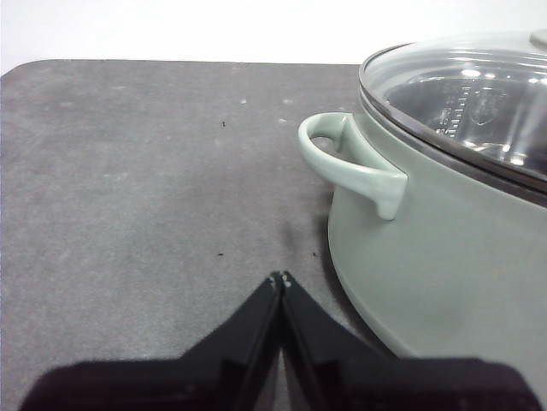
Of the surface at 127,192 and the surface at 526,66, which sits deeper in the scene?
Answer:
surface at 127,192
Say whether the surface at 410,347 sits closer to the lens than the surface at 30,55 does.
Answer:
Yes
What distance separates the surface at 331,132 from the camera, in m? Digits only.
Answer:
0.222
